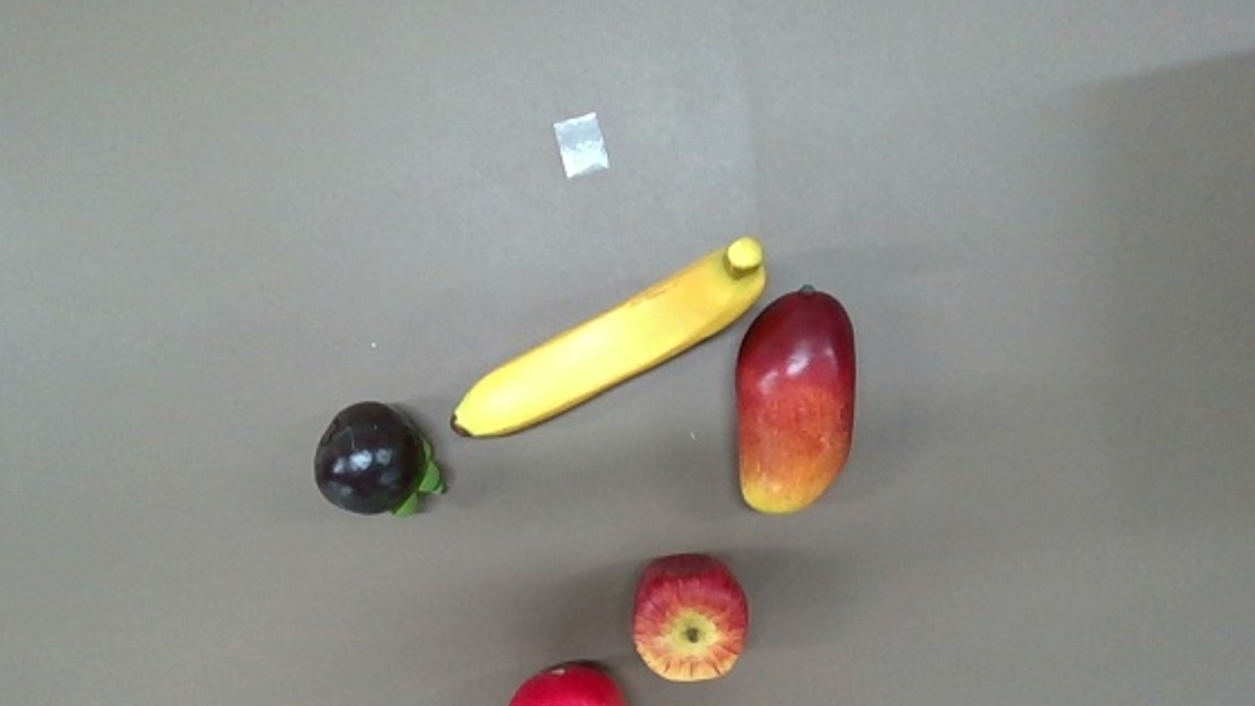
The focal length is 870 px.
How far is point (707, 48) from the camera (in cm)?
45.9
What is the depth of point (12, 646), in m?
0.562
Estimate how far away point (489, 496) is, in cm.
52.2
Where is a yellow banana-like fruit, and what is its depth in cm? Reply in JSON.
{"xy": [610, 344], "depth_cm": 46.1}
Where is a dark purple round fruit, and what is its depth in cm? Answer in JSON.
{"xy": [370, 458], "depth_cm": 46.5}
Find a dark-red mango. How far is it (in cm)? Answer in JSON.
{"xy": [798, 397], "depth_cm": 44.2}
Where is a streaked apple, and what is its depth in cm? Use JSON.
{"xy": [689, 619], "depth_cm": 46.6}
